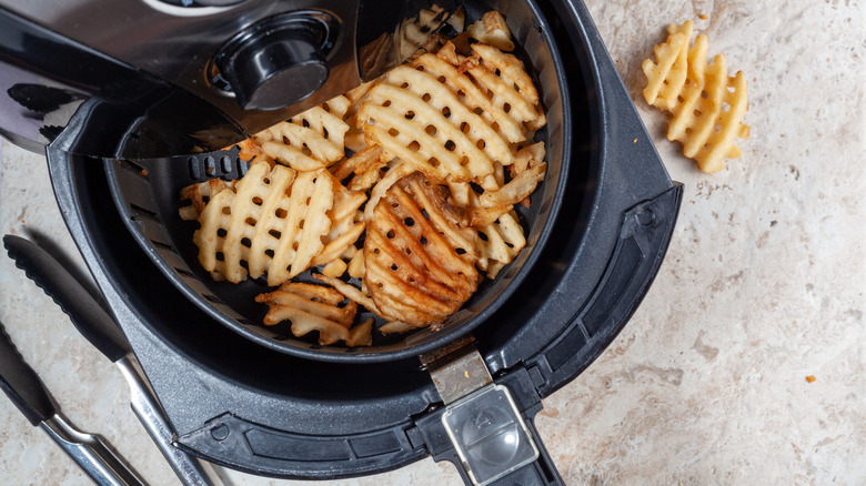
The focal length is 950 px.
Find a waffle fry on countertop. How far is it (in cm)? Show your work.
Pixel: (697, 98)
Endpoints: (667, 28), (724, 166)
Size in pixels = sqrt((724 - 667)^2 + (166 - 28)^2) = 149 px
Real size: about 6.3 cm
Depth = focal length * real size / size in pixels = 950 * 6.3 / 149 = 40.2 cm
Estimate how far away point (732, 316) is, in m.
0.429
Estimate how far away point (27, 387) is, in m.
0.417
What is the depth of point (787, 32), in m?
0.429
